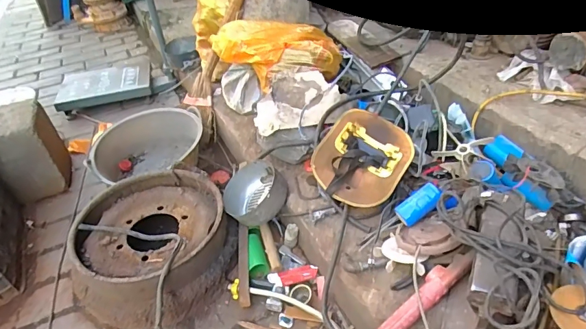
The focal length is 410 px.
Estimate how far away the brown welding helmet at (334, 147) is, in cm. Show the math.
Edge pixels: (386, 119), (335, 199)
Real span ≈ 23.0 cm
Span in pixels = √((386 − 335)² + (199 − 119)²) = 95 px
Distance from the camera = focal length × real span ÷ span in pixels = 410 × 23.0 ÷ 95 = 99.3 cm
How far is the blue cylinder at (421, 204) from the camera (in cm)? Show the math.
Edge pixels: (400, 220), (439, 188)
Real span ≈ 10.9 cm
Span in pixels = √((439 − 400)² + (220 − 188)²) = 50 px
Distance from the camera = focal length × real span ÷ span in pixels = 410 × 10.9 ÷ 50 = 89.4 cm
